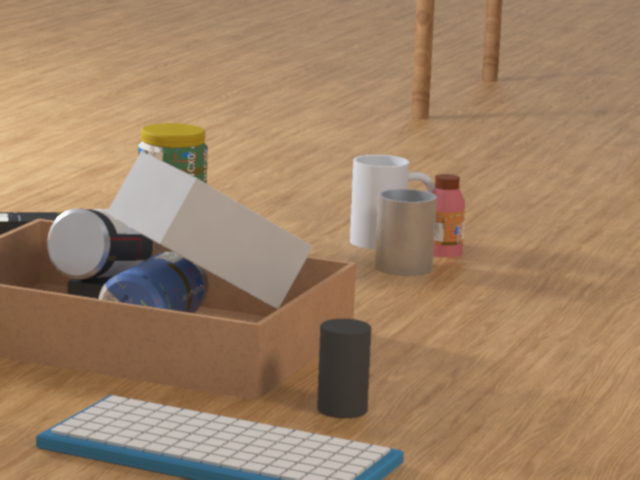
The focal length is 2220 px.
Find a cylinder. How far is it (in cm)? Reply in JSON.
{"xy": [344, 368], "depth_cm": 208.0}
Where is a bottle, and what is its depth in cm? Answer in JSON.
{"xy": [448, 216], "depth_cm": 266.8}
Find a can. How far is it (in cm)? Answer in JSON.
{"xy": [95, 245], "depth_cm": 231.9}
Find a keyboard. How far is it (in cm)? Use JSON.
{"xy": [210, 445], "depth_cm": 196.1}
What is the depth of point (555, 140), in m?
3.379
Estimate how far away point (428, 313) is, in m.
2.446
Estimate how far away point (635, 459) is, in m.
2.015
